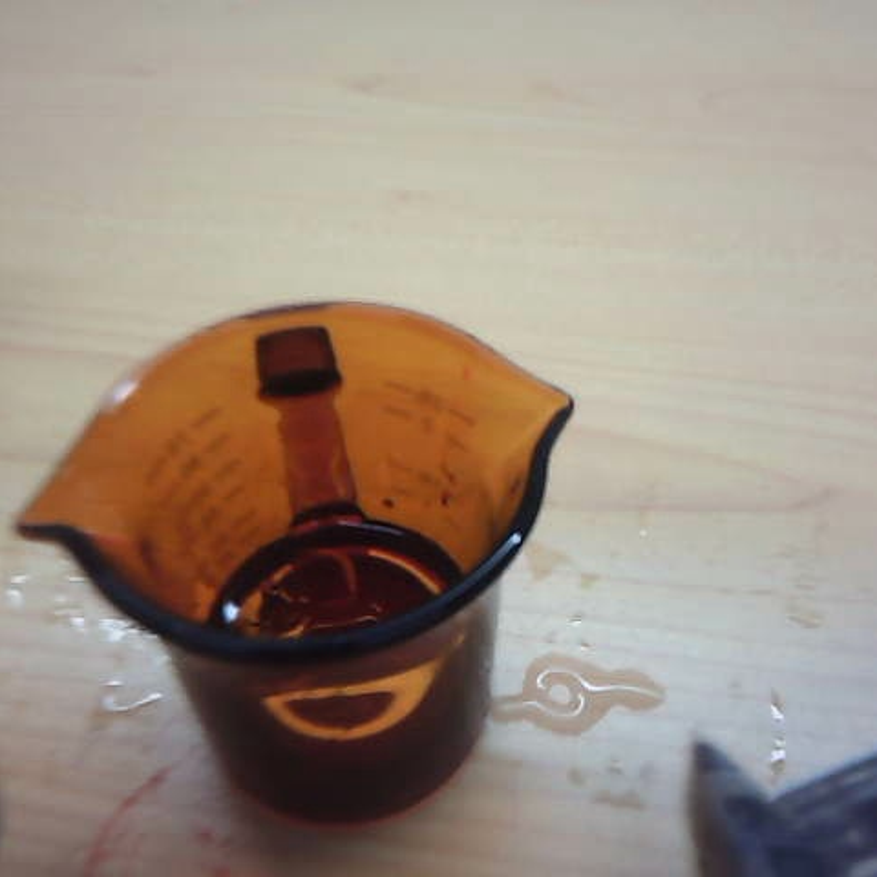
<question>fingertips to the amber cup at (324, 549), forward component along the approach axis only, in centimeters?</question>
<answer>about 5.7 centimeters</answer>
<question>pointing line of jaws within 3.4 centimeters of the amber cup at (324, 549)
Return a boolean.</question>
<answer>true</answer>
